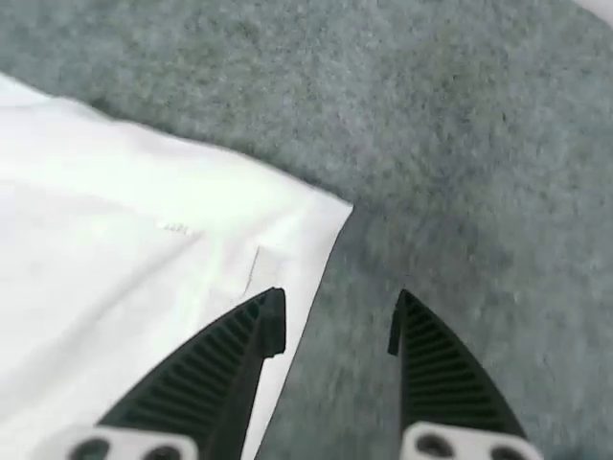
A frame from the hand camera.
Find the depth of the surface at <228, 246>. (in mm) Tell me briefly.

The distance from the camera to the surface at <228, 246> is 189 millimeters.

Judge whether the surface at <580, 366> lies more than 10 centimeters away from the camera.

Yes

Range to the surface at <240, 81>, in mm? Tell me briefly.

Along the camera's viewing axis, the surface at <240, 81> is 190 millimeters out.

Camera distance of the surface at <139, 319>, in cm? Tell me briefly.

The depth of the surface at <139, 319> is 18.0 centimeters.

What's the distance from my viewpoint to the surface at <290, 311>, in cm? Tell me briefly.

Measured from the camera, the surface at <290, 311> is 19.5 centimeters away.

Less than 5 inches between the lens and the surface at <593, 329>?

No

